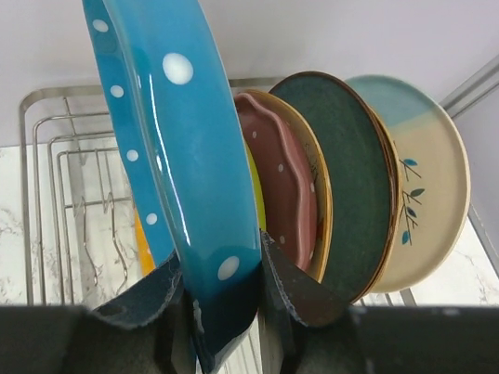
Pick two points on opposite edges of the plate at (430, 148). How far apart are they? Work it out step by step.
True span ≈ 16.4 cm
Opposite edges: (402, 81), (426, 275)
Span in the image = √((426 - 402)² + (275 - 81)²) = 195 px
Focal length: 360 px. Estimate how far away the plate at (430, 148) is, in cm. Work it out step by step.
Distance from the camera = focal length · true span / span in the image = 360 · 16.4 / 195 = 30.3 cm
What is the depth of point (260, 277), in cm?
10.8
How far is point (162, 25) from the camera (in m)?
0.08
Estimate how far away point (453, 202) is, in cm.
28.0
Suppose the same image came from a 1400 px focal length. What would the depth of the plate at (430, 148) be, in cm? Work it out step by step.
Distance from the camera = focal length · true span / span in the image = 1400 · 16.4 / 195 = 117.7 cm
